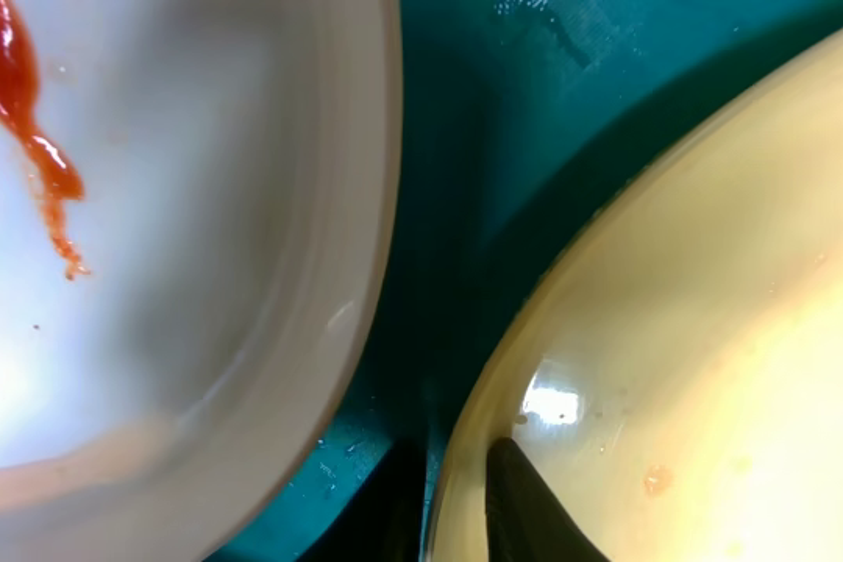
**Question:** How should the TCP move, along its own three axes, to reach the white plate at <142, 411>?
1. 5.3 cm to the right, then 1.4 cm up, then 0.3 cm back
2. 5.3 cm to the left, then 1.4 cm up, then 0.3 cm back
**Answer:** 2

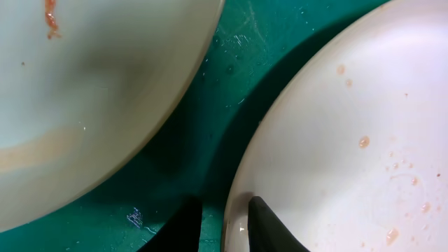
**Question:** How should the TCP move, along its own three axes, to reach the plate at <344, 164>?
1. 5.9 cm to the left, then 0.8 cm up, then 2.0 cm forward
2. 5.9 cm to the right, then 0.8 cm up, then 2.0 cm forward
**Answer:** 2

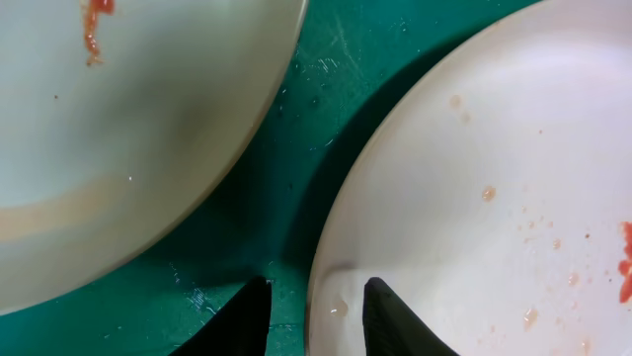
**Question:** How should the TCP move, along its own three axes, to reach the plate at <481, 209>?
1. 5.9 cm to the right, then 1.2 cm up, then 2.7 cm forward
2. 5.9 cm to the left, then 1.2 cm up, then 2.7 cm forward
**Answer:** 1

